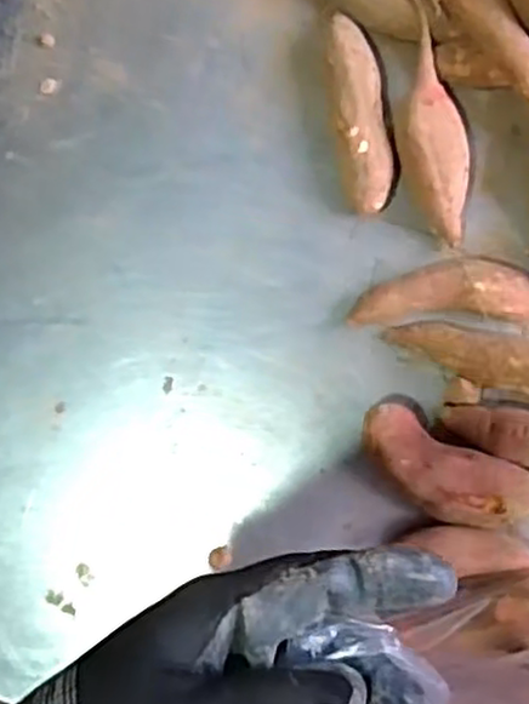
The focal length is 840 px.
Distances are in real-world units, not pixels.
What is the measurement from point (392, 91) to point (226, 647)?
0.369m

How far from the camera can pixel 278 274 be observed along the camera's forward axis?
0.522 meters

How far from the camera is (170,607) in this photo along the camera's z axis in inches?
11.26

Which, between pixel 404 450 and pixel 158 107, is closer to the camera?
pixel 404 450

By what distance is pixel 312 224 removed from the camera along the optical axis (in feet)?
1.705

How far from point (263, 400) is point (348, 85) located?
196mm

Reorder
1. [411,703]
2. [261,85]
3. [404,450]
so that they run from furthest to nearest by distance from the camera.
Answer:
[261,85] → [404,450] → [411,703]

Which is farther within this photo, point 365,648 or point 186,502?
point 186,502

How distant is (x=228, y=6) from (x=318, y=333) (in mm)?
215

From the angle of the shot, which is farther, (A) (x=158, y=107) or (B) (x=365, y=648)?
(A) (x=158, y=107)

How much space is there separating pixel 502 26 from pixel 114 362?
30.4 centimetres

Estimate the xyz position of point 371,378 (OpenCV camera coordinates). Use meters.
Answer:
(0.065, 0.016, 0.509)

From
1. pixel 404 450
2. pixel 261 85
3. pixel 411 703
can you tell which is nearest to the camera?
pixel 411 703

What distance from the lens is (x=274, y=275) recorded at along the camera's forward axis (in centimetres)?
52.3

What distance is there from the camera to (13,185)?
0.539 metres

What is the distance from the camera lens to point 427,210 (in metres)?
0.488

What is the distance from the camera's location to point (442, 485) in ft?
1.530

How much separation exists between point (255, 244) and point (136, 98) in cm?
12.0

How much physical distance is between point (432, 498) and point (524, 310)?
4.82 inches

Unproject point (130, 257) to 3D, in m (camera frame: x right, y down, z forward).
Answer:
(-0.083, -0.059, 0.531)

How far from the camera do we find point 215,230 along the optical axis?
1.728 feet

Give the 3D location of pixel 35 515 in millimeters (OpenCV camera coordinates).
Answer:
(-141, 101, 538)

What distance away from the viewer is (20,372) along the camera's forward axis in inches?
21.19
